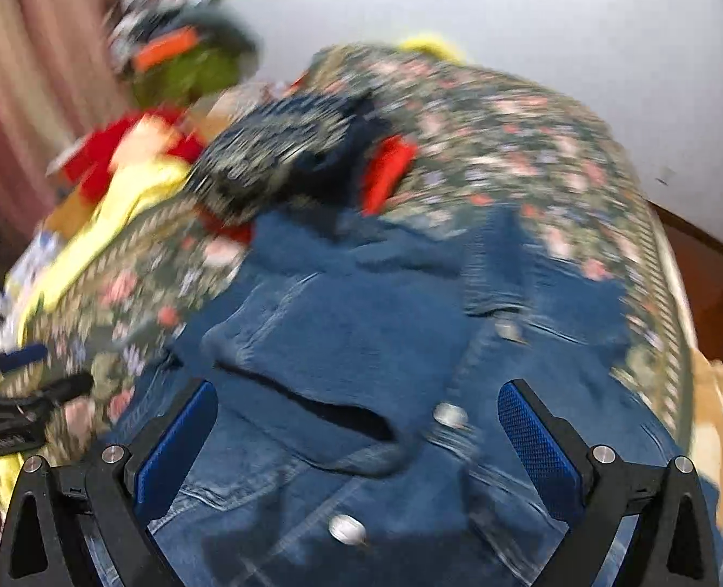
> Depth to the spot at x=190, y=479, please. I need it in centimetres. Digits only.
17.3
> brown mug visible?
No
